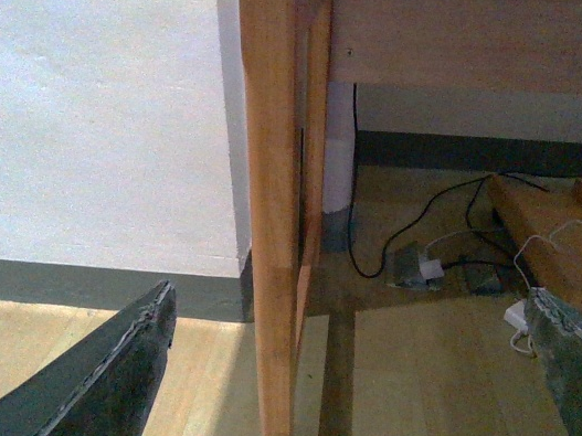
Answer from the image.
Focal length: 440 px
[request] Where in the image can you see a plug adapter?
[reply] [433, 268]
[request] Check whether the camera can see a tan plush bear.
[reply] Nope
